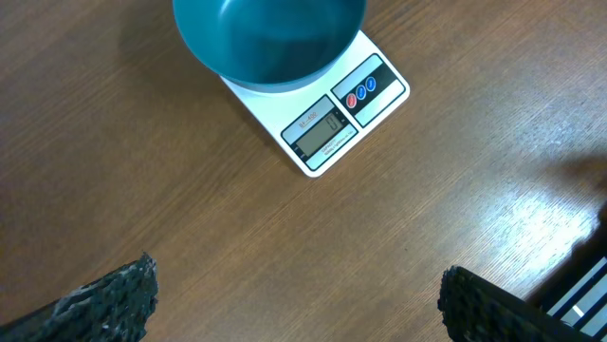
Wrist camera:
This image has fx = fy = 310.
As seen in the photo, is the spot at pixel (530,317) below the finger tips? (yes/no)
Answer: yes
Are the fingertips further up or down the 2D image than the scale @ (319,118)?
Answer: down
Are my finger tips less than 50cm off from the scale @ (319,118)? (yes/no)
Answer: yes
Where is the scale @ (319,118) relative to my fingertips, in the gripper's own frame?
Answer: right: 1.6cm / down: 2.4cm / forward: 25.6cm
